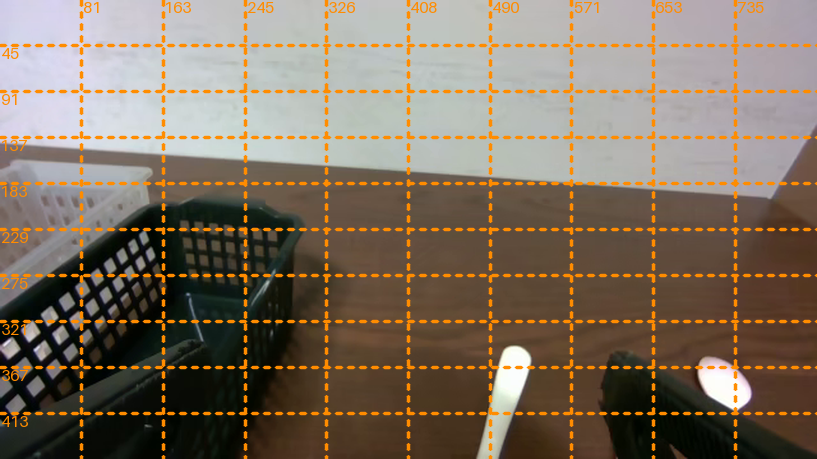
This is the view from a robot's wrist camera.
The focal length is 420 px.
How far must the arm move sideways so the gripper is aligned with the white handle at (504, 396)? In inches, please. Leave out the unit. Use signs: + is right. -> 2.6
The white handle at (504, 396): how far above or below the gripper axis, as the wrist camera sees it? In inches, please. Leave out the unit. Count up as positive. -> -5.9
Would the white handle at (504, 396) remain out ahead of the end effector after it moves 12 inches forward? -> No.
